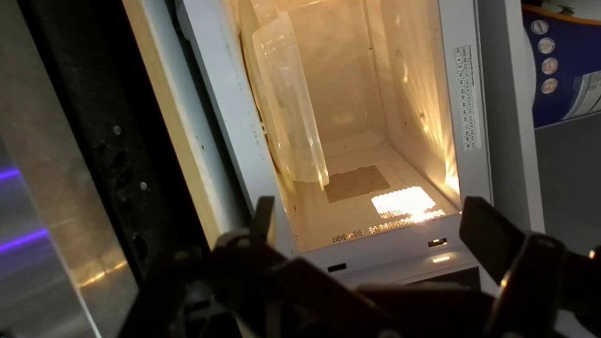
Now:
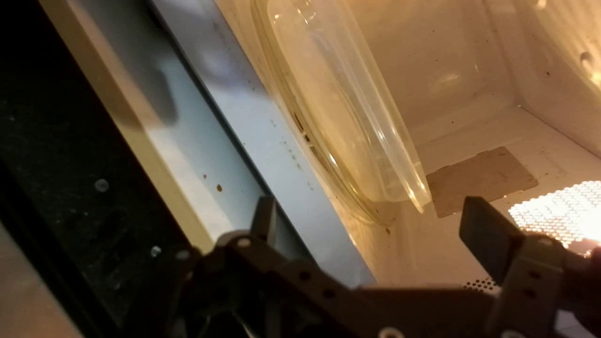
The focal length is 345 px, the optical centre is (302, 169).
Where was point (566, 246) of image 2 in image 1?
[397, 216]
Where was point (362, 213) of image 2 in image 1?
[285, 187]
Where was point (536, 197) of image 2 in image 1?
[387, 193]
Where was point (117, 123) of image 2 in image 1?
[154, 88]
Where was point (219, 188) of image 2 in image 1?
[202, 147]
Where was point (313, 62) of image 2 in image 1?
[277, 81]
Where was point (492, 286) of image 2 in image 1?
[357, 236]
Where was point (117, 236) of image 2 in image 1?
[124, 167]
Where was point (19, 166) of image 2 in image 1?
[78, 101]
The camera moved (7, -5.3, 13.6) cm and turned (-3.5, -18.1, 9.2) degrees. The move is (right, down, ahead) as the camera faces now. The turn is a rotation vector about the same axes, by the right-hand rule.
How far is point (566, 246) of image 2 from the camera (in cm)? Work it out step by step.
Match in image 1: (397, 216)
Lens distortion: small
With the camera's turn undone = (397, 216) rotated by (3.5, 18.1, -9.2) degrees = (535, 172)
Shift in y = 172 − 246 = -74 px
Pixels from centre = 172 − 169 = 3 px
Depth = (focal length × move down − pixels from centre × move ahead) ÷ shift = (345 × (-5.3) − 3 × 13.6) ÷ (-74) = (-1828.5 − 40.8) ÷ (-74) = -1869.3 ÷ (-74) = 25.3 cm
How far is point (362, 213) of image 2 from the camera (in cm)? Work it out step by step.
Match in image 1: (285, 187)
Lens distortion: small
With the camera's turn undone = (285, 187) rotated by (3.5, 18.1, -9.2) degrees = (397, 160)
Shift in y = 160 − 213 = -53 px
Pixels from centre = 160 − 169 = -9 px
Depth = (focal length × move down − pixels from centre × move ahead) ÷ shift = (345 × (-5.3) − (-9) × 13.6) ÷ (-53) = (-1828.5 − (-122.4)) ÷ (-53) = -1706.1 ÷ (-53) = 32.2 cm
